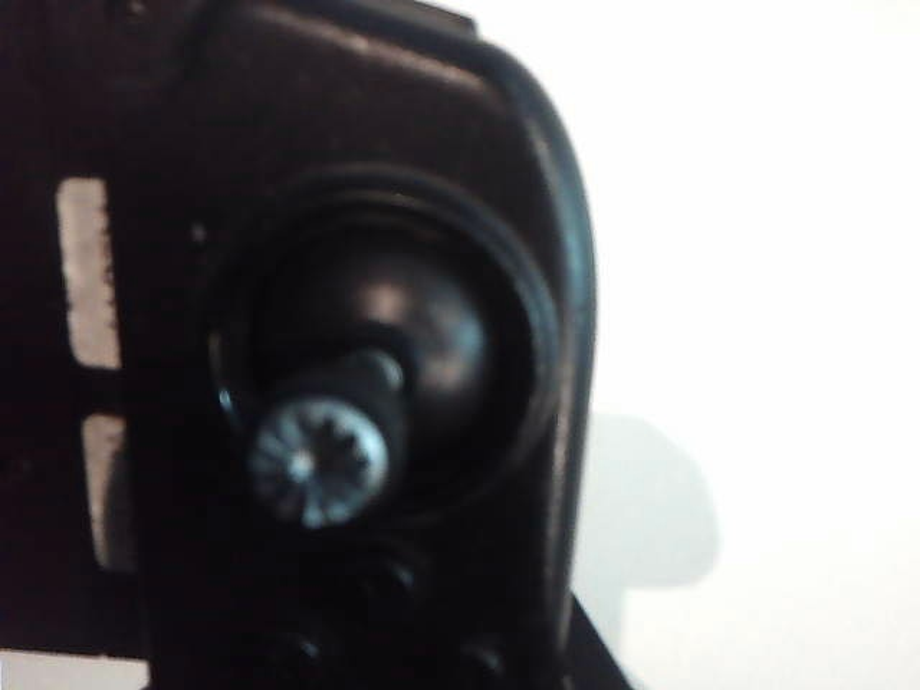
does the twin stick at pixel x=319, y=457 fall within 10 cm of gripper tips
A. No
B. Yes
B.
